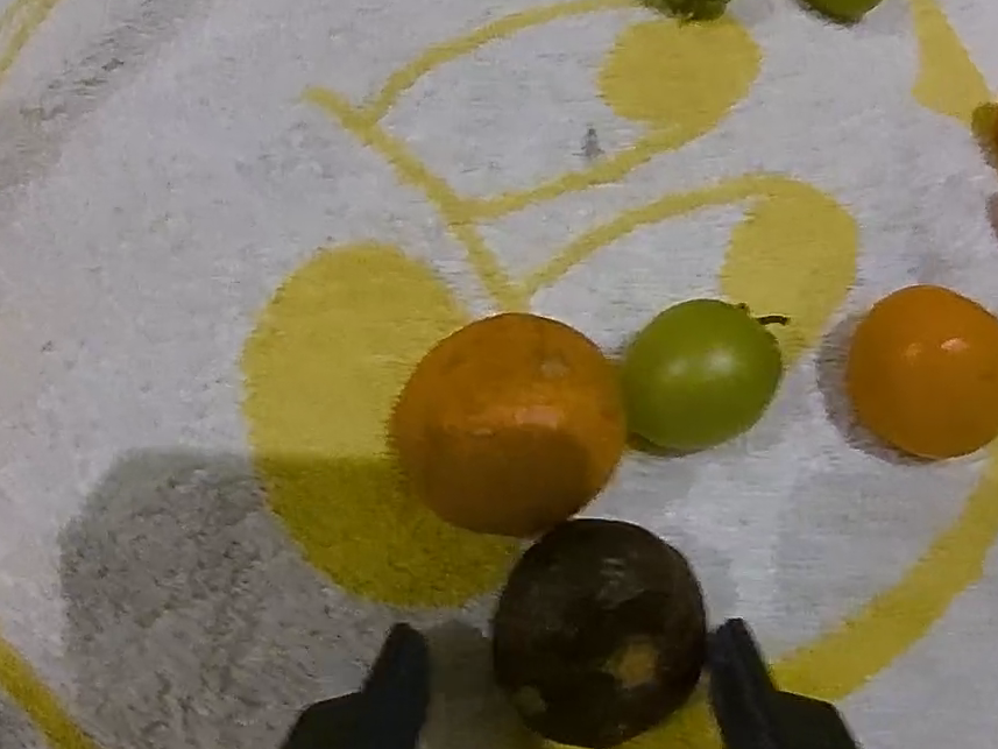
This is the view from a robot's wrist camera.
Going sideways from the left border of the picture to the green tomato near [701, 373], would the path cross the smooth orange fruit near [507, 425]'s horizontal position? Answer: yes
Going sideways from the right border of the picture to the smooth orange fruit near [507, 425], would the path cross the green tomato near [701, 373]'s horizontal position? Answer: yes
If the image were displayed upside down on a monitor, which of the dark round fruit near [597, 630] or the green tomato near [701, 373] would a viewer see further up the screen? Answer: the dark round fruit
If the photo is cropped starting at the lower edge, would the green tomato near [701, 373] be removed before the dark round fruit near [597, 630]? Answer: no
